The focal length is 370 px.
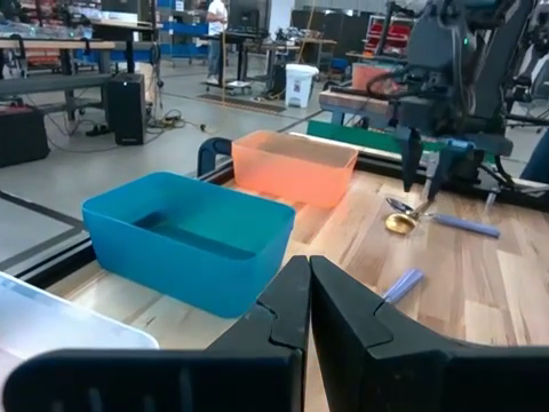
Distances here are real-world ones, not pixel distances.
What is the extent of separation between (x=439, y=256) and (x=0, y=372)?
450 millimetres

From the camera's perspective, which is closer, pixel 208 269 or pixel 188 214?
pixel 208 269

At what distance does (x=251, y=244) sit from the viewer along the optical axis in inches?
17.20

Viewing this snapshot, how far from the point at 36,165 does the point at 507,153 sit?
10.313ft

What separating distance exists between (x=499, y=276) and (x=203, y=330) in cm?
34.8

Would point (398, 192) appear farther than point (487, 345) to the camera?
Yes

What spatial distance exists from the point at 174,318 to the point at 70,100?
3987 millimetres

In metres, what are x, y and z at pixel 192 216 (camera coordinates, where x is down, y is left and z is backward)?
(0.013, 0.100, -0.453)

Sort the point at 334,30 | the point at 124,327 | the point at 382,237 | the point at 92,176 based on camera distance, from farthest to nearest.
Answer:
1. the point at 334,30
2. the point at 92,176
3. the point at 382,237
4. the point at 124,327

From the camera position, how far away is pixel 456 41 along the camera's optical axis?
0.392 metres

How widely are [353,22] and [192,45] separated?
2360 millimetres

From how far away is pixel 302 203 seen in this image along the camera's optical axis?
567 mm

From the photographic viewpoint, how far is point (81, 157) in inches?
119.36

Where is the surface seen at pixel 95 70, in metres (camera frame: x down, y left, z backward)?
(-1.338, 1.769, -3.662)

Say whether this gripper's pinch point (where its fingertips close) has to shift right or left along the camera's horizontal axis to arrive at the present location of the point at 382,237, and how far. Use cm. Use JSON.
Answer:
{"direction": "right", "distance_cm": 13.3}

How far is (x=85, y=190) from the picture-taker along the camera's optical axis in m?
2.487

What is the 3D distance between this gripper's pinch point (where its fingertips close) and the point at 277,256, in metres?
0.261

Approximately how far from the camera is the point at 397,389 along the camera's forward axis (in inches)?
1.91

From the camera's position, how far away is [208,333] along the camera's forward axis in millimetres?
310

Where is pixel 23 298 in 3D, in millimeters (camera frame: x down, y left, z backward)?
(61, 167, -245)

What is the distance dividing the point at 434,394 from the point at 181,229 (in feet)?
1.451

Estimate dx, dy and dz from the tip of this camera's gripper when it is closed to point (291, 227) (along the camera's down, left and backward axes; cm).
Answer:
(0.2, -0.6, -27.8)

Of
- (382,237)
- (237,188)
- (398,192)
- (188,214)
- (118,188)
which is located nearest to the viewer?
(118,188)

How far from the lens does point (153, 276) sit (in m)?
0.344

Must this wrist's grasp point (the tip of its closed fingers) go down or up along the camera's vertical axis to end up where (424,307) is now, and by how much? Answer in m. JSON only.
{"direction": "down", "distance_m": 0.081}

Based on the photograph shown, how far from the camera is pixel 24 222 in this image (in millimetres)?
2041

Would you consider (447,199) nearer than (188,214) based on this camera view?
No
